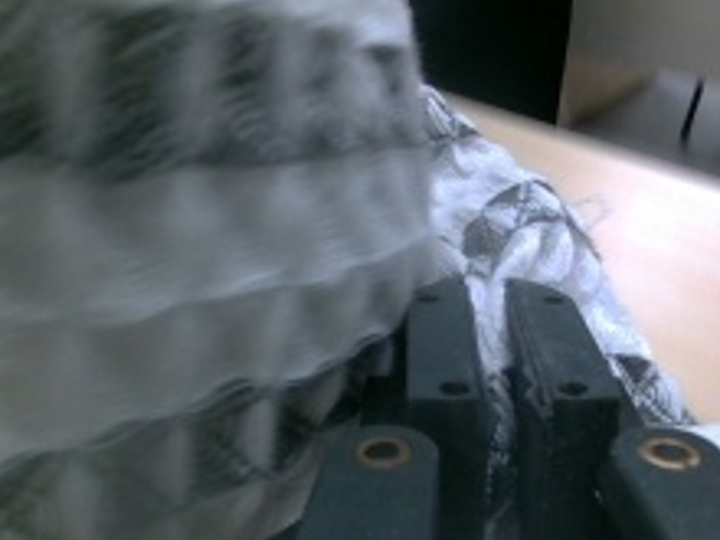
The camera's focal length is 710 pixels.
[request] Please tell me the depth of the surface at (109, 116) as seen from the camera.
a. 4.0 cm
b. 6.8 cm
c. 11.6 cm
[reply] b
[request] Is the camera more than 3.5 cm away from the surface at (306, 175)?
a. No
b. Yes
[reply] b
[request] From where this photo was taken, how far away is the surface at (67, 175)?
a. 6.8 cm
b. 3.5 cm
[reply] a
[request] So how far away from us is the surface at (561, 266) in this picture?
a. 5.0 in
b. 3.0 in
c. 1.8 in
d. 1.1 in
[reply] a
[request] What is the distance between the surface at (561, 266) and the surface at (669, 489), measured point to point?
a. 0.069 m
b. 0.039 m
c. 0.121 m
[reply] a
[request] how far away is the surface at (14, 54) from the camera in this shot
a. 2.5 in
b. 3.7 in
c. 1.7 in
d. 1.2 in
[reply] a
